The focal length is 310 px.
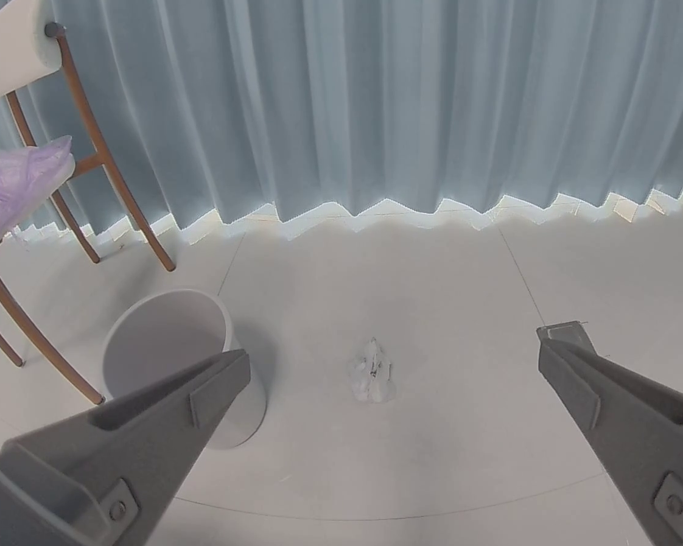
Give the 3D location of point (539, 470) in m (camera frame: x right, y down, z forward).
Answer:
(0.318, 0.363, 0.450)

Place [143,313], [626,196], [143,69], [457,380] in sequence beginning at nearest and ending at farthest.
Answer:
[143,313] → [457,380] → [143,69] → [626,196]

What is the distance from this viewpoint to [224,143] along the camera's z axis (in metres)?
0.838

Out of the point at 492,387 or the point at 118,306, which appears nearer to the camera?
the point at 492,387

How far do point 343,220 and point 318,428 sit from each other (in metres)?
0.622

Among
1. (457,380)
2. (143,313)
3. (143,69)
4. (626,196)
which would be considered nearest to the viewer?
(143,313)

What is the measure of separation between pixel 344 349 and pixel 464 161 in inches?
23.57

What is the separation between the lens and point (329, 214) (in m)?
1.033

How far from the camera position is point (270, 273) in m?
0.884

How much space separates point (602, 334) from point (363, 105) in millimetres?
814

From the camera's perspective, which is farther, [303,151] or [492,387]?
[303,151]

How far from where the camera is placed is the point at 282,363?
27.19 inches

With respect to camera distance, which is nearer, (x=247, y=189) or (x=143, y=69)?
(x=143, y=69)

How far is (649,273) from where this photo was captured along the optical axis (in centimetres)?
63.9

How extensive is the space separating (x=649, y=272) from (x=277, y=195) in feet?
3.658

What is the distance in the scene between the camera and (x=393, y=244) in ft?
2.939

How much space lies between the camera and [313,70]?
708mm

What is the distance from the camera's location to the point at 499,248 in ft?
2.683

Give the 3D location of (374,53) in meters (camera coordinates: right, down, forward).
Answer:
(0.066, -0.534, 0.648)

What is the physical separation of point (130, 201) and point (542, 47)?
113.3 cm

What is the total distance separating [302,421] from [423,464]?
23.2 centimetres

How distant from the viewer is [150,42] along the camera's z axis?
645 millimetres

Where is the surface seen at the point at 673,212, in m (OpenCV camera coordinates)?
(1.220, -0.153, 0.757)
